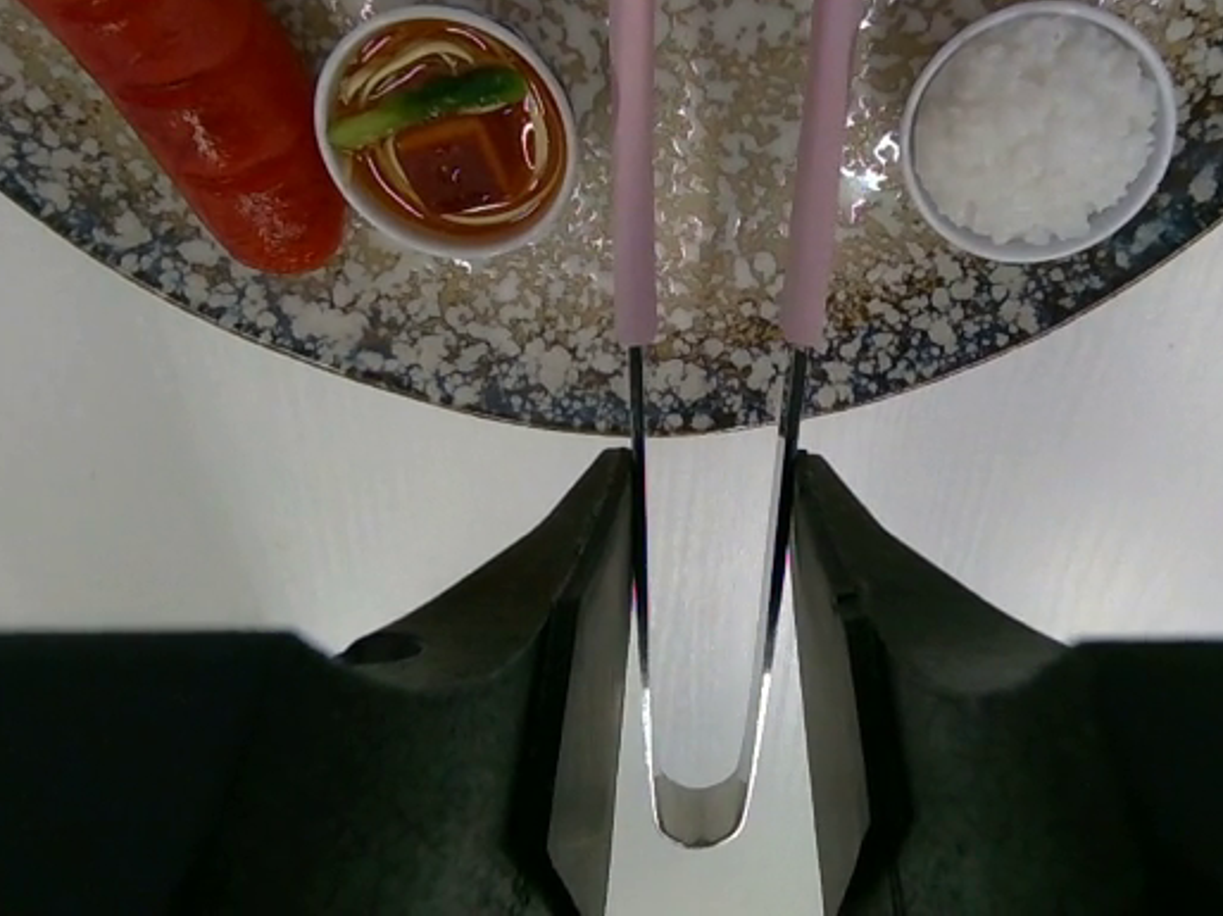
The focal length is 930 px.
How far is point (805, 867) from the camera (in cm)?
33.3
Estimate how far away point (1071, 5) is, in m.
0.136
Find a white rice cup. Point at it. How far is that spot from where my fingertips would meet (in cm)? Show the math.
Where the fingertips would meet: pixel (719, 474), depth ~ 14.9 cm
White rice cup: pixel (1105, 224), depth ~ 15.3 cm
Forward = object depth - fingertip depth = 15.3 - 14.9 = 0.4 cm
Right of the fingertips ~ 6.4 cm
Down from the fingertips ~ -4.1 cm
Total distance = sqrt(forward**2 + right**2 + down**2) = sqrt(0.4**2 + 6.4**2 + (-4.1)**2) = 7.6 cm
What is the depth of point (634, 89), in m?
0.139
